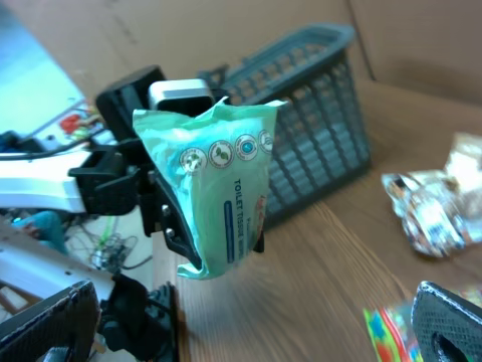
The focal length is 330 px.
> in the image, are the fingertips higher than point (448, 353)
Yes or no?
Yes.
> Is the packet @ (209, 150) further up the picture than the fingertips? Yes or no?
Yes.
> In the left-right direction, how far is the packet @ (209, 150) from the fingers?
2.3 centimetres left.
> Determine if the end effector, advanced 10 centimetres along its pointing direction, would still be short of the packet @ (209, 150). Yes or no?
No.
